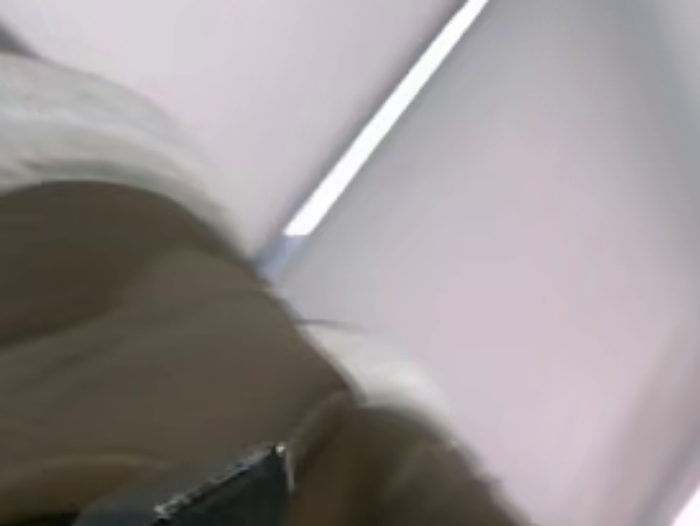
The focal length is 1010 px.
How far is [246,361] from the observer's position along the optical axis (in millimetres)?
134

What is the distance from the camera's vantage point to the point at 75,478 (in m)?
0.12

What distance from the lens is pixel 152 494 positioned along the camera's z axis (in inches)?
3.40

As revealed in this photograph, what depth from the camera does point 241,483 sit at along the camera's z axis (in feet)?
0.31
